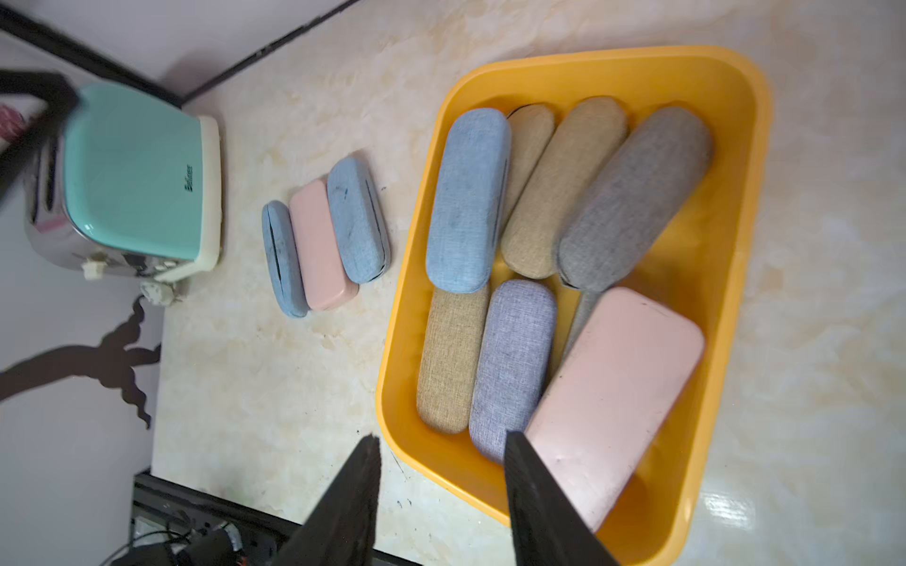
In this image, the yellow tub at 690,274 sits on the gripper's right.
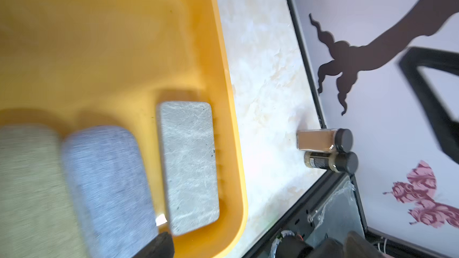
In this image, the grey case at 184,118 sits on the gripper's left.
